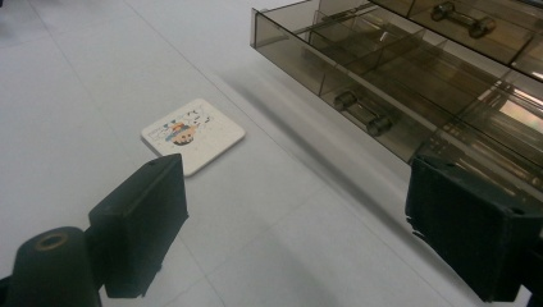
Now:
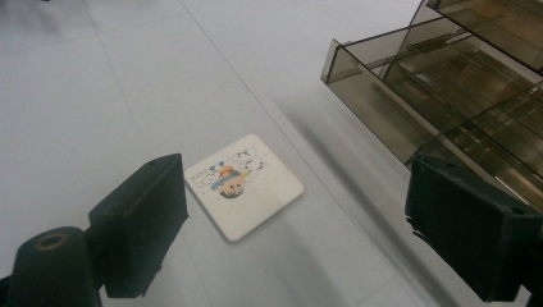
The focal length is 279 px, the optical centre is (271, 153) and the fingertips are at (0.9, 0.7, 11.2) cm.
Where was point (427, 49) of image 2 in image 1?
[340, 19]
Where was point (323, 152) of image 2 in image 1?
[261, 107]
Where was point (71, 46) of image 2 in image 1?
[27, 47]
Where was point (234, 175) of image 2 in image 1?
[184, 129]
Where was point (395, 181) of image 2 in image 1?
[322, 121]
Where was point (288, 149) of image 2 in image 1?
[231, 106]
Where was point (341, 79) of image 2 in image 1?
[269, 44]
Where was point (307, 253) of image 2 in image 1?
[251, 179]
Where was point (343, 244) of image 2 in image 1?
[281, 169]
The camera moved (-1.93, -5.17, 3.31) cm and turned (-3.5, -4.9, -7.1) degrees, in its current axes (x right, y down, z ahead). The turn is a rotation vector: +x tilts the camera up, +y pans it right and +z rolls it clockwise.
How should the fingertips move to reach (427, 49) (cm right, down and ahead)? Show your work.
Same point in image 1: (340, 19)
Lens distortion: small
With the camera's turn undone = (340, 19) rotated by (3.5, 4.9, 7.1) degrees = (387, 5)
Parallax in y = 5 − 49 = -44 px
Pixels from centre = 5 − 153 = -148 px
Depth = (focal length × move down − pixels from centre × move ahead) ÷ parallax = (279 × (-5.17) − (-148) × 3.31) ÷ (-44) = (-1442.43 − (-489.88)) ÷ (-44) = -952.55 ÷ (-44) = 21.6 cm
Right of the camera = (x − centre x) × depth ÷ focal length = (427 − 271) × 21.6 ÷ 279 = 12.1 cm
Down from the camera = (y − centre y) × depth ÷ focal length = (49 − 153) × 21.6 ÷ 279 = -8.1 cm
From the fingertips = (right, down, depth) − fingertips = (12.1, -8.1, 21.6) − (0.9, 0.7, 11.2) = (11.2, -8.8, 10.4) cm
Between the fingers? no
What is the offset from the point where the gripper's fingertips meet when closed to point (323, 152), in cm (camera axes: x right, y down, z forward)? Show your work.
Same point in image 1: (261, 107)
Lens distortion: small
With the camera's turn undone = (261, 107) rotated by (3.5, 4.9, 7.1) degrees = (292, 90)
Parallax in y = 90 − 152 = -62 px
Pixels from centre = 90 − 153 = -63 px
Depth = (focal length × move down − pixels from centre × move ahead) ÷ parallax = (279 × (-5.17) − (-63) × 3.31) ÷ (-62) = (-1442.43 − (-208.53)) ÷ (-62) = -1233.9 ÷ (-62) = 19.9 cm
Right of the camera = (x − centre x) × depth ÷ focal length = (323 − 271) × 19.9 ÷ 279 = 3.7 cm
Down from the camera = (y − centre y) × depth ÷ focal length = (152 − 153) × 19.9 ÷ 279 = -0.1 cm
From the fingertips = (right, down, depth) − fingertips = (3.7, -0.1, 19.9) − (0.9, 0.7, 11.2) = (2.8, -0.8, 8.7) cm
Between the fingers? no
